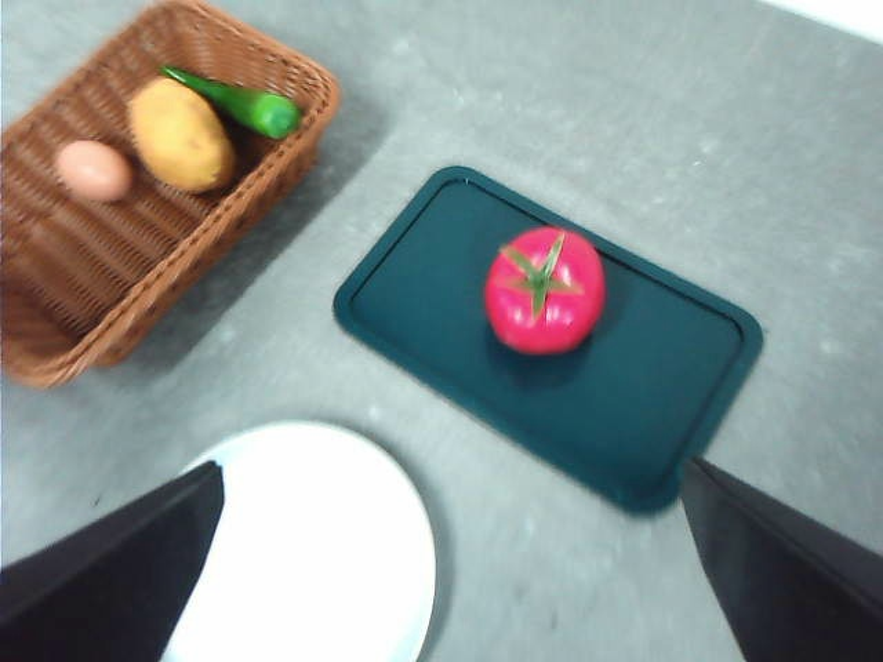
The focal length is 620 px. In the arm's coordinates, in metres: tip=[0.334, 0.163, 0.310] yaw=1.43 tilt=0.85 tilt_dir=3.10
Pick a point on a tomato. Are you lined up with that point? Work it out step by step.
Tomato: pixel (544, 290)
Going straight down, the gripper lands at: (501, 595)
Error right in the picture ~ 0.033 m
Error up in the picture ~ 0.161 m
Picture right, in the arm's axes = (cos(yaw), sin(yaw)) = (cos(1.43), sin(1.43)) = (0.140, 0.990)
Picture up, in the arm's axes = (-sin(yaw), cos(yaw)) = (-0.990, 0.140)
Move = error right * picture right + error up * picture up = 0.033 * (0.140, 0.990) + 0.161 * (-0.990, 0.140) = (-0.155, 0.055) m
Target = tip + move = (0.334, 0.163) + (-0.155, 0.055) = (0.179, 0.218) m
Length of the move = sqrt((-0.155)**2 + 0.055**2) = 0.164 m
Lined up (within 0.02 m)? 0.164 >= 0.02, so no
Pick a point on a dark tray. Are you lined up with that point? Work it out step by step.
Dark tray: pixel (649, 400)
Going straight down, the gripper lands at: (501, 595)
Error right in the picture ~ 0.100 m
Error up in the picture ~ 0.116 m
Picture right, in the arm's axes = (cos(yaw), sin(yaw)) = (cos(1.43), sin(1.43)) = (0.140, 0.990)
Picture up, in the arm's axes = (-sin(yaw), cos(yaw)) = (-0.990, 0.140)
Move = error right * picture right + error up * picture up = 0.100 * (0.140, 0.990) + 0.116 * (-0.990, 0.140) = (-0.101, 0.115) m
Target = tip + move = (0.334, 0.163) + (-0.101, 0.115) = (0.233, 0.278) m
Length of the move = sqrt((-0.101)**2 + 0.115**2) = 0.153 m
Lined up (within 0.02 m)? 0.153 >= 0.02, so no
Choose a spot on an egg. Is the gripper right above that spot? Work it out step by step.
Egg: pixel (94, 170)
Going straight down, the gripper lands at: (501, 595)
Error right in the picture ~ -0.277 m
Error up in the picture ~ 0.274 m
Picture right, in the arm's axes = (cos(yaw), sin(yaw)) = (cos(1.43), sin(1.43)) = (0.140, 0.990)
Picture up, in the arm's axes = (-sin(yaw), cos(yaw)) = (-0.990, 0.140)
Move = error right * picture right + error up * picture up = -0.277 * (0.140, 0.990) + 0.274 * (-0.990, 0.140) = (-0.310, -0.236) m
Target = tip + move = (0.334, 0.163) + (-0.310, -0.236) = (0.024, -0.073) m
Length of the move = sqrt((-0.310)**2 + (-0.236)**2) = 0.390 m
Lined up (within 0.02 m)? 0.390 >= 0.02, so no
